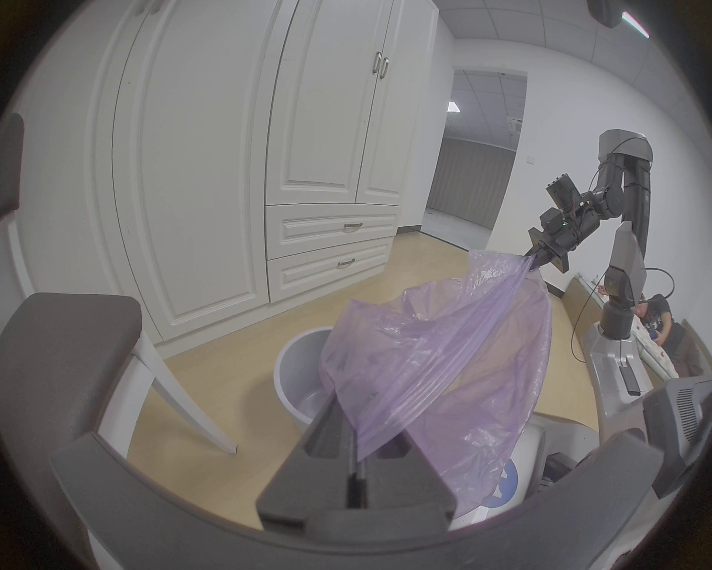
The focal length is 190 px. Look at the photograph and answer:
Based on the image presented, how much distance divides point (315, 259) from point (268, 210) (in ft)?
0.940

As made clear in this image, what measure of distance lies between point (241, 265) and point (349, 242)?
0.486 meters

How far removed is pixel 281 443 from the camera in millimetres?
371

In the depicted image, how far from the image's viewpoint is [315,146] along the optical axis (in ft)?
1.762

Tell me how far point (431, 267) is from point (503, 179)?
6.224 metres

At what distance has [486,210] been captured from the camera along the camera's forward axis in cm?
539.5

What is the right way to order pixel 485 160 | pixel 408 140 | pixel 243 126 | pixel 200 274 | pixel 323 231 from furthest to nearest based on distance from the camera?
pixel 485 160
pixel 408 140
pixel 323 231
pixel 200 274
pixel 243 126

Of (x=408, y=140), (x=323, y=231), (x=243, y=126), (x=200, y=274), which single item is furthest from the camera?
(x=408, y=140)

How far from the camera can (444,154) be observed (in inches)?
209.27

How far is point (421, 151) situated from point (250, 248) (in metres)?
2.158

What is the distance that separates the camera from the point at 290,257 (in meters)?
0.683

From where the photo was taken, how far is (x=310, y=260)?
76.3cm

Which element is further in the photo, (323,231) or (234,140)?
(323,231)

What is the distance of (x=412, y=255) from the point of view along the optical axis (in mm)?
1710

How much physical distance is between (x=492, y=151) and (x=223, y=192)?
7.625 metres

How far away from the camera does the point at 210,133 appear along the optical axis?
0.313 metres

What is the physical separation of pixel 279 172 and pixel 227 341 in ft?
1.973

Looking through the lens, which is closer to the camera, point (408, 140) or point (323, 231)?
point (323, 231)

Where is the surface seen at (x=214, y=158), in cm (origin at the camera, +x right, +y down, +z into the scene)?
(-35.1, -31.4, 35.5)

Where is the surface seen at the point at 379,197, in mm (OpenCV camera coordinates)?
(115, -431, 890)

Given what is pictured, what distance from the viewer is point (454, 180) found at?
17.963 ft

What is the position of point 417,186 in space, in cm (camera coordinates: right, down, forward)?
(74.9, -119.7, 211.5)
